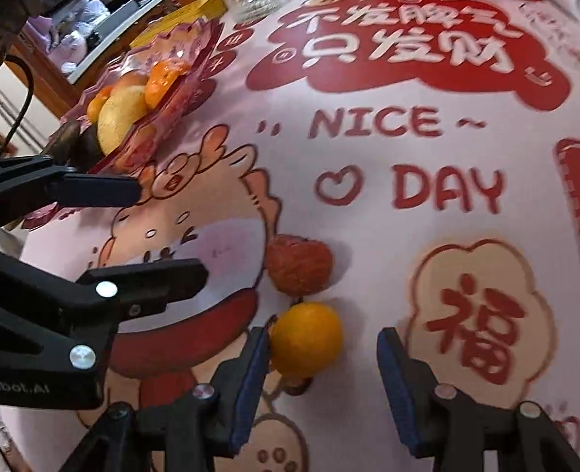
Roughly how far is point column 451, row 263 from point column 318, row 197 in the actual scene?
1: 17.2 centimetres 2: 2.1 centimetres 3: 4.2 centimetres 4: 8.5 centimetres
Answer: 4
Which object has the greater depth, point column 444, row 59 or point column 73, row 331?
1: point column 444, row 59 2: point column 73, row 331
Answer: 1
Find the depth of point column 451, row 263.
1: 13.3 centimetres 2: 7.1 centimetres 3: 24.9 centimetres 4: 3.8 centimetres
Answer: 1
what is distance between point column 444, row 59 and point column 330, row 84
1: 10.8 centimetres 2: 7.0 centimetres
Answer: 1
Tell me the distance from the camera to point column 318, row 197.
1: 9.4 centimetres 2: 17.6 centimetres
Answer: 2
I'd like to know the distance between point column 369, row 290 and point column 73, row 331.
1: 8.5 centimetres 2: 5.7 centimetres 3: 12.8 centimetres
Answer: 3
Depth-wise, which is further back, point column 330, row 84 or point column 365, row 222?
1: point column 330, row 84 2: point column 365, row 222
Answer: 1
